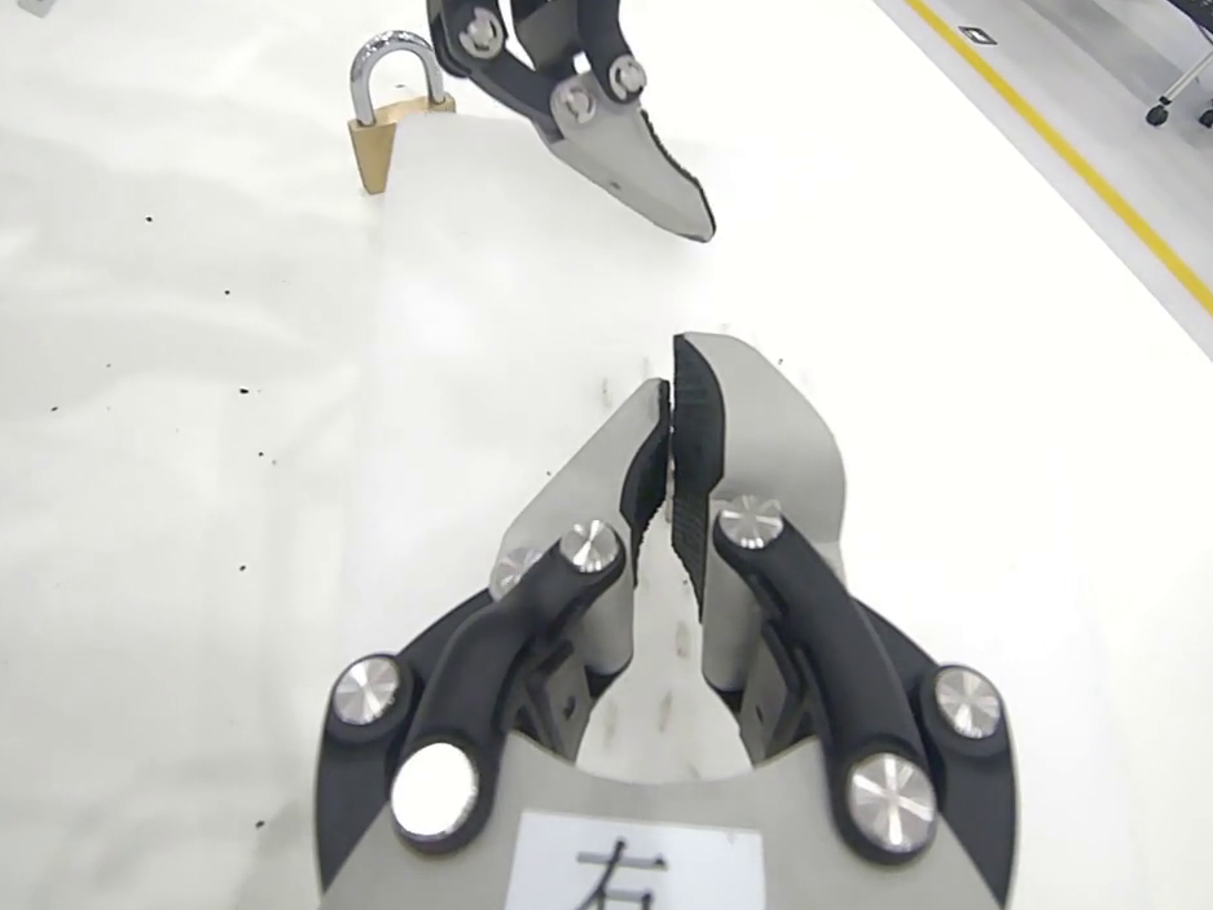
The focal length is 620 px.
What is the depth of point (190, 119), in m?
0.28
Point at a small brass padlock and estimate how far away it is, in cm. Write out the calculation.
Location: (376, 128)
Endpoints: (352, 120), (450, 96)
Span in the image = sqrt((450 - 352)^2 + (120 - 96)^2) = 101 px
Real span ≈ 4.3 cm
Distance from the camera = focal length * real span / span in the image = 620 * 4.3 / 101 = 26.4 cm
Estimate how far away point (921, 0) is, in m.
2.35
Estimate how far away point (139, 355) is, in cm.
20.8
